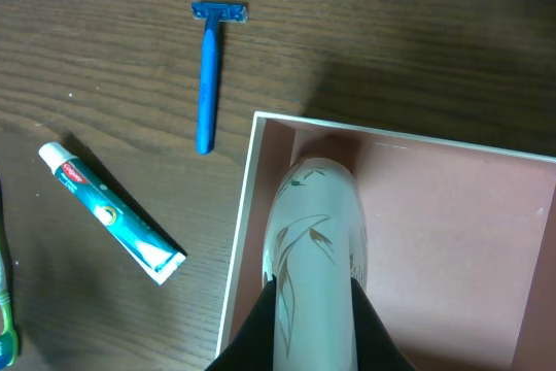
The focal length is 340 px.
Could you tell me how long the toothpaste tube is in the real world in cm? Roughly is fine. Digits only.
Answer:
14
